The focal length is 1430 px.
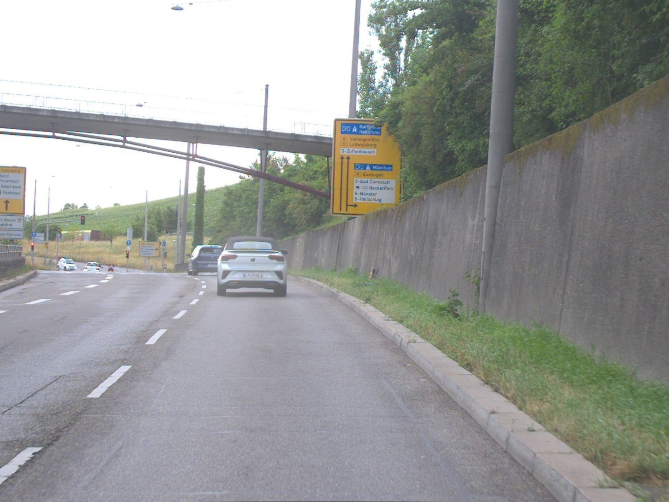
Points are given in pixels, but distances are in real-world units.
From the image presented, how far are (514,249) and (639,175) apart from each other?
22.6ft

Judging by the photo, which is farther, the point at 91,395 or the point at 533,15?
the point at 533,15

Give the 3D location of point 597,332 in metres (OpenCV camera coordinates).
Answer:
(2.66, 0.82, 14.53)

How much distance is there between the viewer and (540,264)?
59.9 ft

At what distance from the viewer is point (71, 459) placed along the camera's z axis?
952 centimetres

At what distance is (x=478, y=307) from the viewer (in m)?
23.3

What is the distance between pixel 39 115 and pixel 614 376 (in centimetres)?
5842

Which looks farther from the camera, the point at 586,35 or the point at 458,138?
the point at 458,138

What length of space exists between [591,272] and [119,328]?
9.20 m

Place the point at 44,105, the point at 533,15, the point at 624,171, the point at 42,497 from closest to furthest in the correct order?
the point at 42,497 < the point at 624,171 < the point at 533,15 < the point at 44,105

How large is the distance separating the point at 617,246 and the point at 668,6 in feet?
13.1

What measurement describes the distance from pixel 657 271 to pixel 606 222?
2314 mm

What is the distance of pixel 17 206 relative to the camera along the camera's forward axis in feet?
197

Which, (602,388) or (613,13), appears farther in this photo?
(613,13)

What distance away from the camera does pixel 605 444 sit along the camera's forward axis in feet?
29.1

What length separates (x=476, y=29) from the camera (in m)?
32.5

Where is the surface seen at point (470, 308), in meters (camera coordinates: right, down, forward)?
(2.18, 0.91, 22.94)

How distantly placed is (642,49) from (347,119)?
3800 centimetres

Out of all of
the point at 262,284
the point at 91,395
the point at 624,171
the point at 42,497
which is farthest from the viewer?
the point at 262,284

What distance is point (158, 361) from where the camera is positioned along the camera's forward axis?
16747mm

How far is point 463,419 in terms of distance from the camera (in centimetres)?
1173

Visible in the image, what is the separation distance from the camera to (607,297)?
47.0 ft

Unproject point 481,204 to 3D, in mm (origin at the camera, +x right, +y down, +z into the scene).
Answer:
(2541, -801, 24780)
